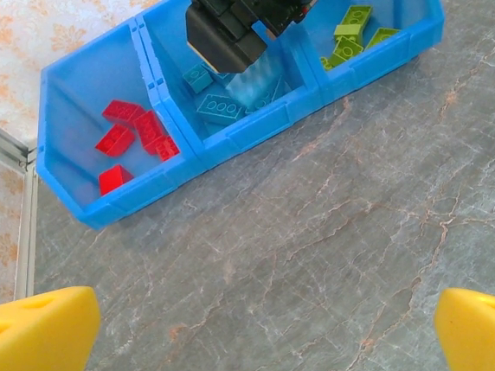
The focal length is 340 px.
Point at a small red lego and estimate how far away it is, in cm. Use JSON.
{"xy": [112, 178], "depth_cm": 42.3}
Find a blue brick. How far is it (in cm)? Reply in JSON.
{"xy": [222, 111], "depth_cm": 43.8}
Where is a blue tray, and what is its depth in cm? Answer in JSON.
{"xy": [99, 67], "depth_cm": 48.7}
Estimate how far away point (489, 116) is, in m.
0.345
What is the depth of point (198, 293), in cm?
34.6
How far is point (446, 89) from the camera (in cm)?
37.8
